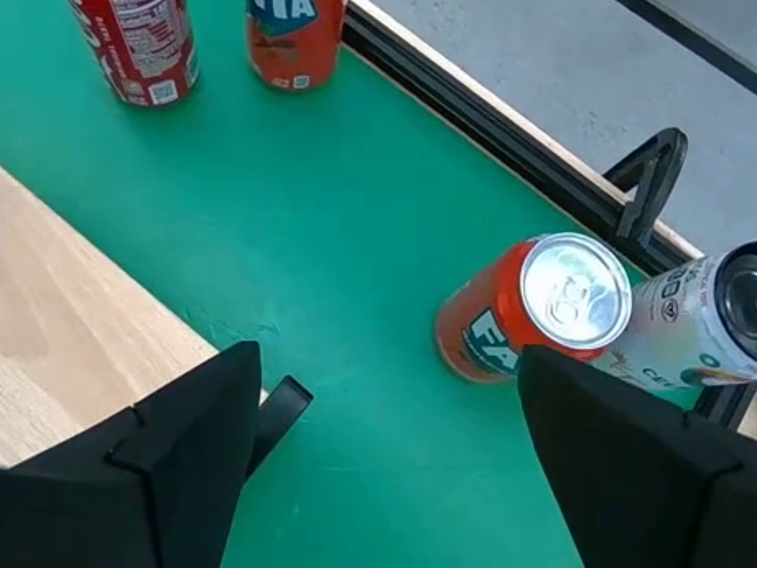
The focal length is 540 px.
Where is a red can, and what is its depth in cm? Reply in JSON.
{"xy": [130, 7], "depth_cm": 28.2}
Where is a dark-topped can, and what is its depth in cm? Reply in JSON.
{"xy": [738, 315], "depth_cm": 21.4}
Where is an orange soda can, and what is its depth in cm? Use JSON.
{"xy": [295, 2], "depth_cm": 30.6}
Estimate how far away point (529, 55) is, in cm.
148.6
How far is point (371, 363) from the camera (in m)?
0.348
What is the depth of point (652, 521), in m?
0.068
